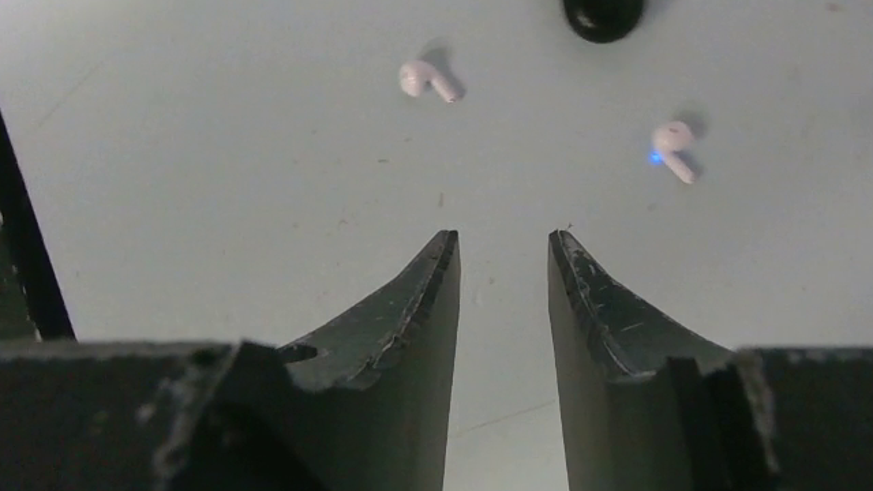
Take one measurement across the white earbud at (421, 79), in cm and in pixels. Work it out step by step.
True size ≈ 2.7 cm
Edge pixels: (400, 76), (453, 84)
Size in pixels = sqrt((453 - 400)^2 + (84 - 76)^2) = 54 px
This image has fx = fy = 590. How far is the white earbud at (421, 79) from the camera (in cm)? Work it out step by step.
Depth = focal length * true size / size in pixels = 590 * 2.7 / 54 = 29.5 cm
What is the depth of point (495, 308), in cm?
30.9
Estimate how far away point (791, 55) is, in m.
0.280
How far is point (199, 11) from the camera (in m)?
0.325
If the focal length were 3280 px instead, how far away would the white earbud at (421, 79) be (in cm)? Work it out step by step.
Depth = focal length * true size / size in pixels = 3280 * 2.7 / 54 = 164.0 cm
